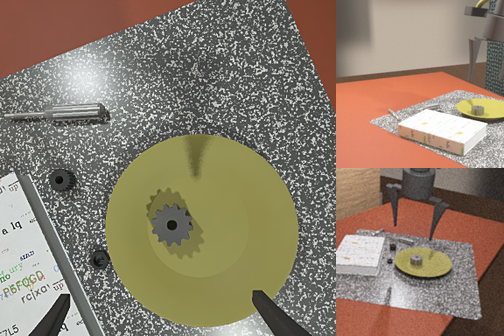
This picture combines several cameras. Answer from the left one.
Where's the book at 0,265 relative to the claw, left or right?
Answer: left
Before grasping, in my camera's picture, do I need to go up or down to point straight at the screwdriver at 67,112?
Answer: up
How far is the gear at 171,233 from the end of the gripper fingers?
Answer: 8.8 cm
Which way is the screwdriver at 67,112 from the gripper, left or right?
Answer: left
How much distance separates the camera from the book at 0,265?
Answer: 25.2 cm
Going 20 cm along the direction the fingers point: short of the screwdriver at 67,112 still? Return a boolean.
Answer: false
